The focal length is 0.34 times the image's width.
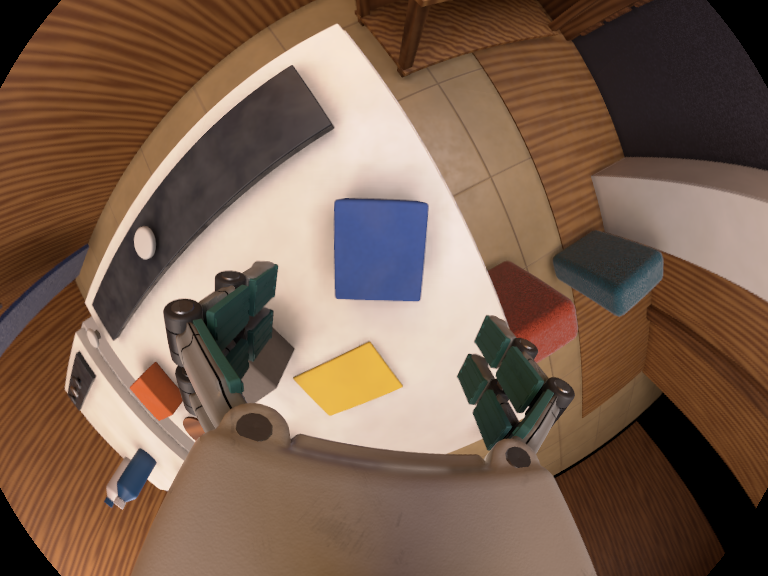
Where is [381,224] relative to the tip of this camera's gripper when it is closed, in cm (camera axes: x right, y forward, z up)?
(0.2, 6.5, 7.5)

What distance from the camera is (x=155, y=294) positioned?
29.3 cm

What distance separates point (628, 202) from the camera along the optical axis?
0.830 meters

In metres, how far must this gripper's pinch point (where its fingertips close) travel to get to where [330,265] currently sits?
0.157

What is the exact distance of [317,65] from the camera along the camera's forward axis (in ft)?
0.668

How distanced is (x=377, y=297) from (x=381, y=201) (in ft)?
0.279

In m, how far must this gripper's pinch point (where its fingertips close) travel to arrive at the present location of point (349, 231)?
0.100

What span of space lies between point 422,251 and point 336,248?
0.074m

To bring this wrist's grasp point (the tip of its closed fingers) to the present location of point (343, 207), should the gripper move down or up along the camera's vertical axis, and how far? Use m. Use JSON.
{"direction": "up", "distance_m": 0.089}

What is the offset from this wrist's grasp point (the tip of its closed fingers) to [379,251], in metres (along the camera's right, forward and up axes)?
(0.001, 0.073, 0.054)

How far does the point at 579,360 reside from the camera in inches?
58.00

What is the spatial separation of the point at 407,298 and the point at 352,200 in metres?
0.099

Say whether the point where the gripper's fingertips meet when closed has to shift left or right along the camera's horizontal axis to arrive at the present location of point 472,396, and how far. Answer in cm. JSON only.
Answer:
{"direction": "right", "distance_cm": 5.5}

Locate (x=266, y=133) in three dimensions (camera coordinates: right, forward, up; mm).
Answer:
(-120, 215, 158)

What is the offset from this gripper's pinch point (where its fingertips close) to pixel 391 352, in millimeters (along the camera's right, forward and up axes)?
(14, 181, -60)

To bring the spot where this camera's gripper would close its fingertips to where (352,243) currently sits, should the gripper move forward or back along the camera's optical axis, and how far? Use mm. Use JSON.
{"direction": "forward", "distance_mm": 70}

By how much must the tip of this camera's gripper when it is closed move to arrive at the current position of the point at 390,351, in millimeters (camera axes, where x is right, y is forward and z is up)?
(13, 181, -59)

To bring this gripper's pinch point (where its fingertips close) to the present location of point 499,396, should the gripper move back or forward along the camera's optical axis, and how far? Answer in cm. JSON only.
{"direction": "back", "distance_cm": 2.9}

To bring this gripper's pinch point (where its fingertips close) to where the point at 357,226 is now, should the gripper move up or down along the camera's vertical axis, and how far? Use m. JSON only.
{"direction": "up", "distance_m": 0.074}

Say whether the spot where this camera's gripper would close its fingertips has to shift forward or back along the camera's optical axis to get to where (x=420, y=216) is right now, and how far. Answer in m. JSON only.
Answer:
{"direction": "forward", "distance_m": 0.063}
